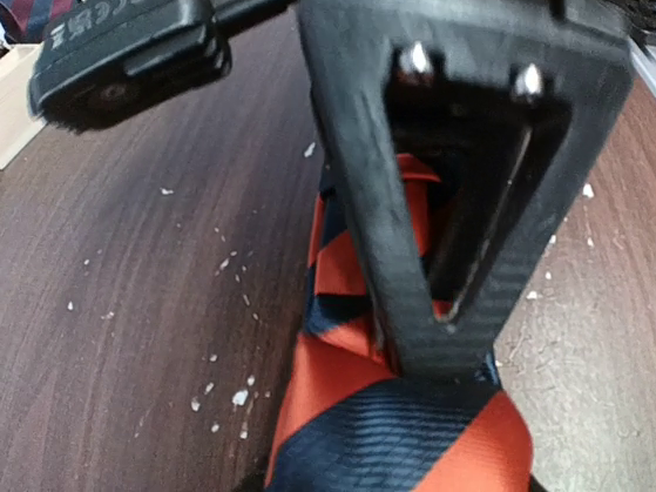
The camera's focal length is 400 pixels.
Sideways, where's the fabric at (360,426) compared to the fingertips in mm? Answer in a sentence.

Relative to the jaws, the side-to-side position of the fabric at (360,426) is 5 millimetres left.

Camera distance of the fabric at (360,426) in mm? Answer in a sentence.

The fabric at (360,426) is at a depth of 55 millimetres.

